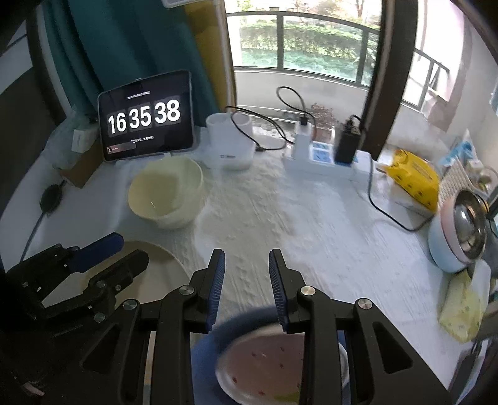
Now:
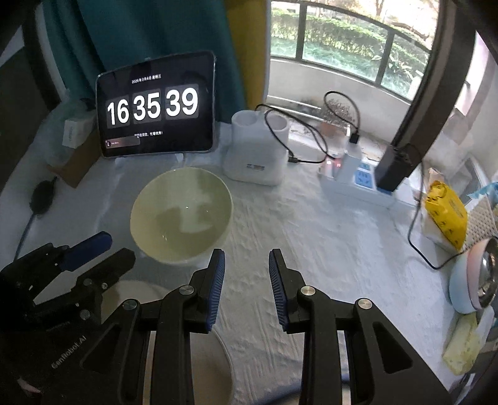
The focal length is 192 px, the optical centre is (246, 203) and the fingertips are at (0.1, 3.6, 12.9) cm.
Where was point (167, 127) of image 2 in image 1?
[157, 132]
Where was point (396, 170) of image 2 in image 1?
[346, 142]
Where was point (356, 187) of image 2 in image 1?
[314, 162]
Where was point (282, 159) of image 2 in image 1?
[250, 149]
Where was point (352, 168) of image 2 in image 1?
[305, 145]
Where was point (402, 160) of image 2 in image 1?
[351, 132]
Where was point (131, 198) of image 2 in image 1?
[129, 192]
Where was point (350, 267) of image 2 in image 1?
[312, 228]
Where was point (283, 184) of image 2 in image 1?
[250, 167]
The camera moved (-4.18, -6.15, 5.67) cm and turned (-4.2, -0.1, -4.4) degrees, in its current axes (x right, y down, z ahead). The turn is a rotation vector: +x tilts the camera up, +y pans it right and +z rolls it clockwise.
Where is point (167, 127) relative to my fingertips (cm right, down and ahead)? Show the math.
Match in image 1: (157, 132)
Lens distortion: too large to triangulate
Estimated depth ≈ 28.8 cm
Right of the camera ≈ -13.4 cm
Down from the camera ≈ -13.0 cm
Offset = (right, down, depth) − fingertips = (-13.4, -13.0, 28.8) − (0.1, 3.6, 12.9) = (-13.5, -16.6, 15.9) cm
Would the fingertips close on that exact spot? no
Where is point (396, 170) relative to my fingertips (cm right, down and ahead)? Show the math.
Match in image 1: (346, 142)
Lens distortion: too large to triangulate
Estimated depth ≈ 21.6 cm
Right of the camera ≈ 22.0 cm
Down from the camera ≈ -4.9 cm
Offset = (right, down, depth) − fingertips = (22.0, -4.9, 21.6) − (0.1, 3.6, 12.9) = (21.9, -8.5, 8.7) cm
Would the fingertips close on that exact spot? no
